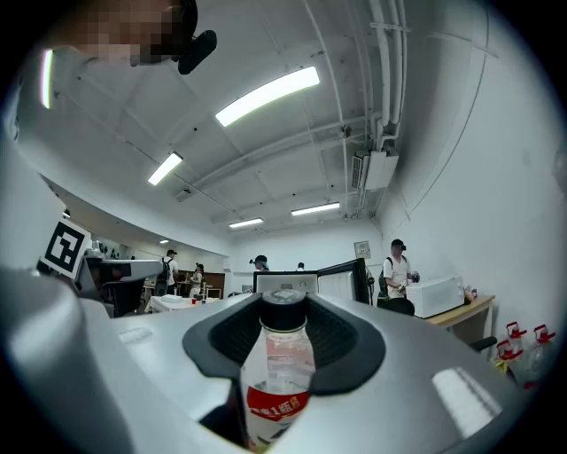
[request] Quick check: how far is the fridge near (305, 282) from point (198, 298)?
[reply] Somewhere around 6.4 feet.
[request] What's the depth to the fridge near (305, 282)?
[reply] It's 3.1 feet away.
[request] Where along the depth axis is point (227, 240), counting from the camera?
[reply] Its depth is about 17.9 feet.
[request] distance camera point (271, 147)
[reply] I'd say 7.9 feet.
